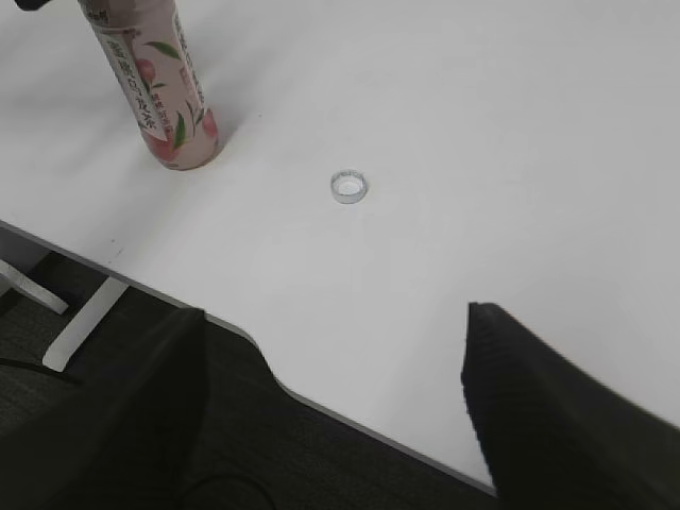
Question: How far into the scene is the cap seen at (349, 187), counting from the camera? In inches, please. Leave out the unit.
Answer: 17.4

Question: The table seen at (510, 160) nearer to the lens than the spot at pixel (607, 295)?
Answer: no

Question: From the table seen at (510, 160), how far is the cap seen at (349, 187)? In inches, please. Leave out the unit.
Answer: 5.5

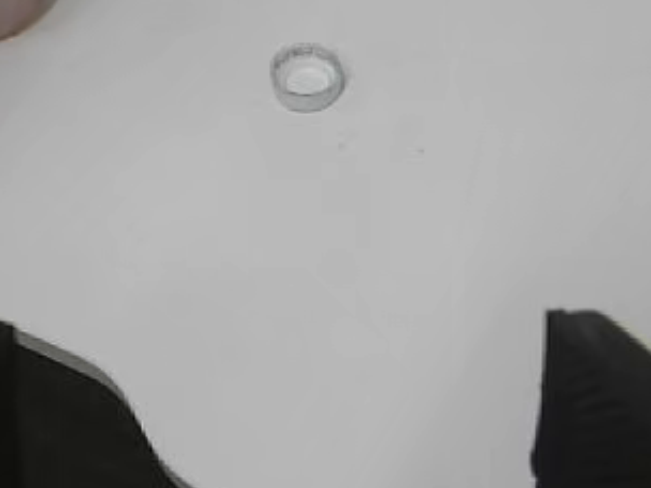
Question: How far into the scene is the spot at pixel (290, 230), counting from the camera? In inches, please. Leave out the unit.
Answer: 15.8

Question: The spot at pixel (557, 24) nearer to the lens than the spot at pixel (502, 358)?
Answer: no

Question: From the spot at pixel (557, 24), how far is the spot at pixel (290, 230)? In inches, please. Leave out the unit.
Answer: 6.0

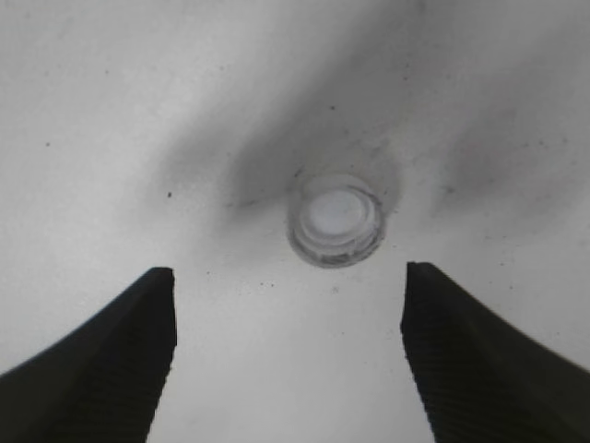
Question: How far into the scene is the white cap seen at (336, 221), counting from the camera? In inches, please. Leave out the unit.
Answer: 5.7

Question: The spot at pixel (105, 175) nearer to the lens than the spot at pixel (60, 427)?
Answer: no

Question: From the white cap seen at (336, 221), how far is the spot at pixel (348, 143)? In inches, please. Leave out the unit.
Answer: 1.0

